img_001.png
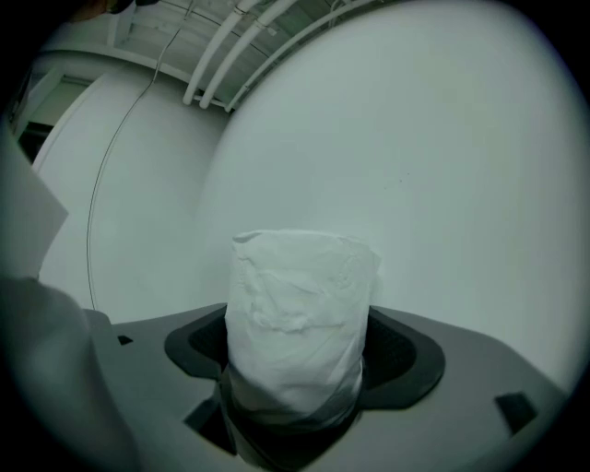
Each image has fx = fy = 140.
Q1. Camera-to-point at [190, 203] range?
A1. around 0.877 m

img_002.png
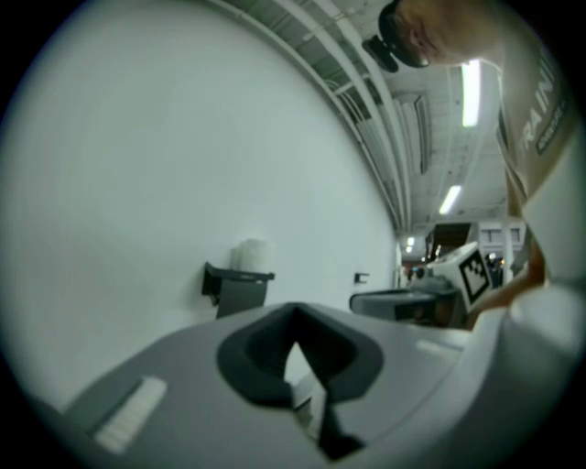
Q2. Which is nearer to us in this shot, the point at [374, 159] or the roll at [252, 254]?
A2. the roll at [252, 254]

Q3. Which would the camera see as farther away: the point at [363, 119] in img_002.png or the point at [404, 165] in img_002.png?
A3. the point at [404, 165] in img_002.png

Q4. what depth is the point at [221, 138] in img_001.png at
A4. around 0.957 m

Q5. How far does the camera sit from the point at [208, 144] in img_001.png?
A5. around 1.001 m

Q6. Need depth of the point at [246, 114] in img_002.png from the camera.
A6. around 0.424 m

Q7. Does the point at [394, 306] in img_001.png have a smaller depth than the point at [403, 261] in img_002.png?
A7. yes

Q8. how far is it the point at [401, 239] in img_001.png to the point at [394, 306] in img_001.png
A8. around 0.055 m

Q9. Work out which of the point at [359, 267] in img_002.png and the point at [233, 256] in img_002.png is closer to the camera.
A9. the point at [233, 256] in img_002.png

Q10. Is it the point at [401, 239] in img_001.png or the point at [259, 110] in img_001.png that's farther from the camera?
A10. the point at [259, 110] in img_001.png

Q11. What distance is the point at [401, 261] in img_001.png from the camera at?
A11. around 0.097 m

